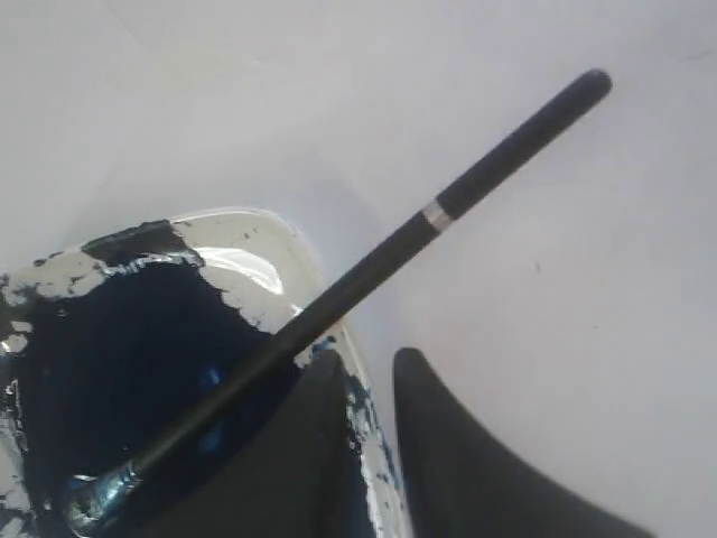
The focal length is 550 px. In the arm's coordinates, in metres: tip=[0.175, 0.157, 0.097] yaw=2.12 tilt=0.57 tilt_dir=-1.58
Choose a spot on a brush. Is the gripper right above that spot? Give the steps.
Brush: pixel (93, 503)
Spot straight below the gripper: (476, 325)
Offset right in the image ≈ -0.160 m
Offset up in the image ≈ -0.093 m
Image right, in the arm's axes = (cos(yaw), sin(yaw)) = (cos(2.12), sin(2.12)) = (-0.522, 0.853)
Image up, in the arm's axes = (-sin(yaw), cos(yaw)) = (-0.853, -0.522)
Move = offset right × image right + offset up × image up = -0.160 × (-0.522, 0.853) + (-0.093) × (-0.853, -0.522) = (0.163, -0.088) m
Goal = tip + move = (0.175, 0.157) + (0.163, -0.088) = (0.338, 0.069) m
Length of the move = √(0.163² + (-0.088)²) = 0.185 m
Lined up (within 0.02 m)? 0.185 ≥ 0.02, so no
